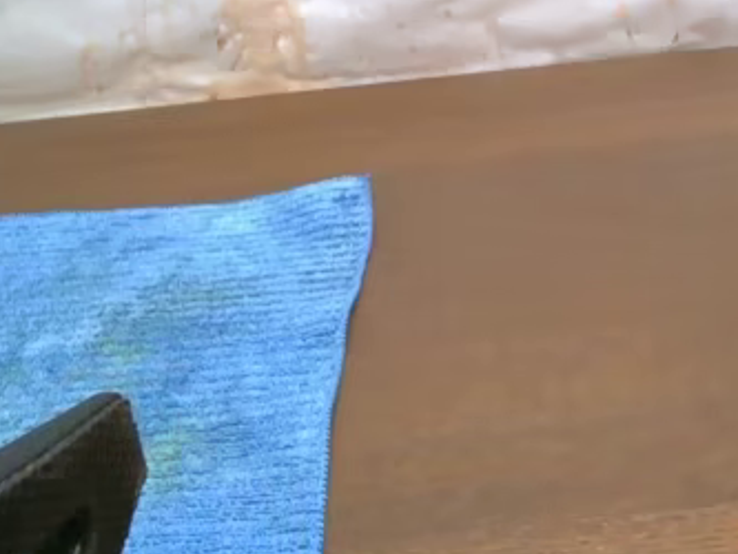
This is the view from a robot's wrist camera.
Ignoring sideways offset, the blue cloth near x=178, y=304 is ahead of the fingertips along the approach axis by 225 mm.
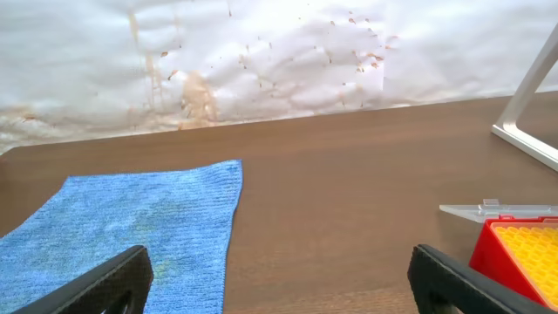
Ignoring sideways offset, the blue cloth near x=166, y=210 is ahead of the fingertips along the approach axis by 225 mm.
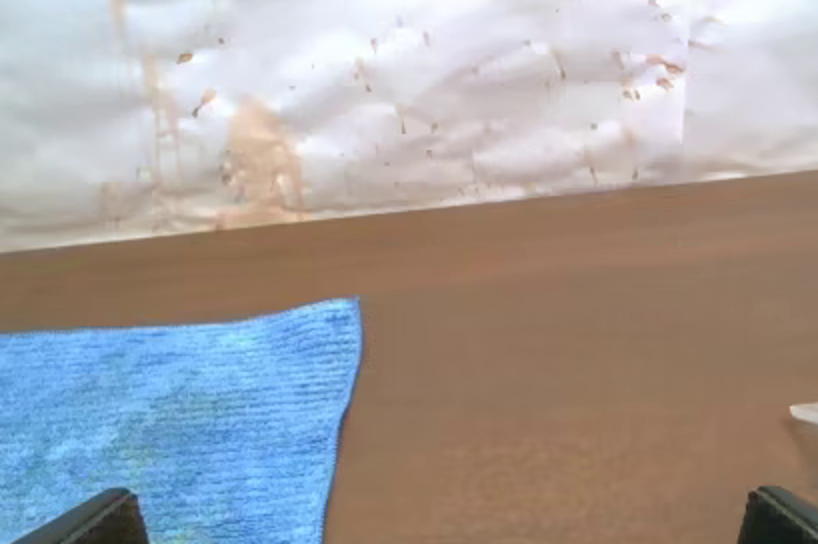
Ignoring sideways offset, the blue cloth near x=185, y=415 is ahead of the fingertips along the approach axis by 225 mm.
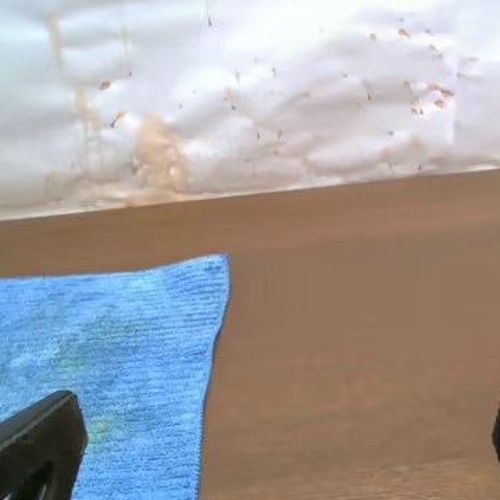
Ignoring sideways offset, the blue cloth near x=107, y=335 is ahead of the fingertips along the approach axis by 224 mm.
